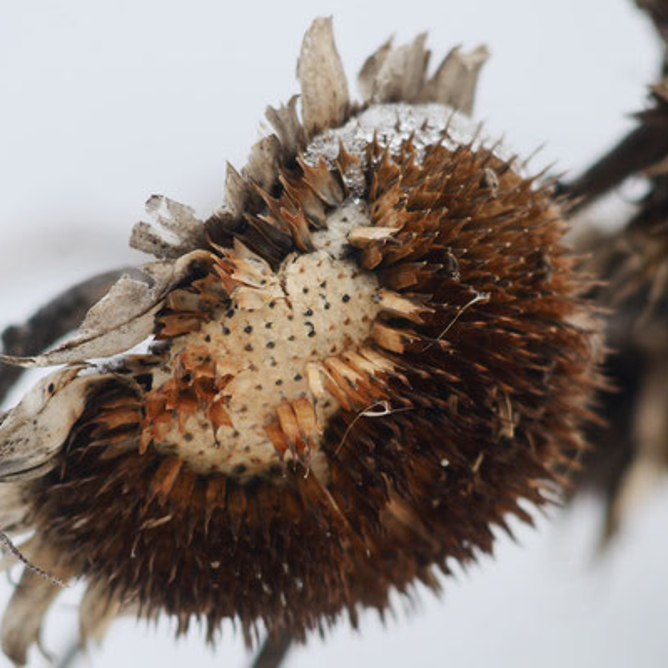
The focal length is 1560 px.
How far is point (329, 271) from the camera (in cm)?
18.3
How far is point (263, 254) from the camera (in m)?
0.18
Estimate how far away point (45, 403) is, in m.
0.18
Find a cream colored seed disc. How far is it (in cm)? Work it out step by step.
Location: (274, 358)
Edge pixels: (194, 468), (348, 259)
Size in the image = √((348 - 194)² + (468 - 259)²) = 260 px
Actual size ≈ 3.0 cm
Depth = focal length · actual size / size in the image = 1560 · 3.0 / 260 = 18.0 cm
